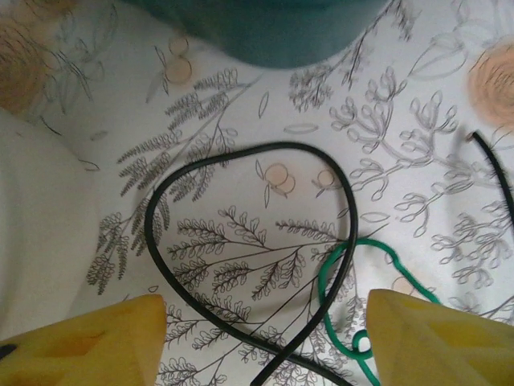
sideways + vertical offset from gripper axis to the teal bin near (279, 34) 0.004 meters to the right and 0.074 meters up
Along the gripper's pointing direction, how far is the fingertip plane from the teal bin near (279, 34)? 0.031 meters
